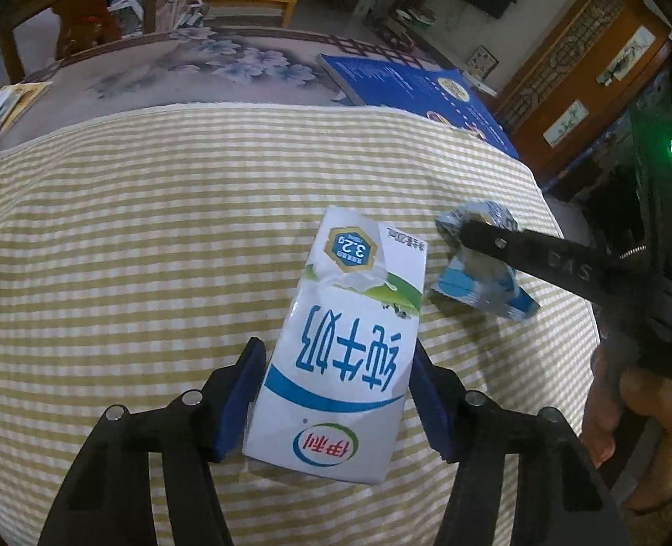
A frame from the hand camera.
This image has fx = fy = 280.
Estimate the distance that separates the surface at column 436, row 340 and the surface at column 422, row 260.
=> 5.9cm
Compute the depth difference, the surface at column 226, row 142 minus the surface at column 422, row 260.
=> 4.3cm
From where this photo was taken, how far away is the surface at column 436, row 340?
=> 15.6cm
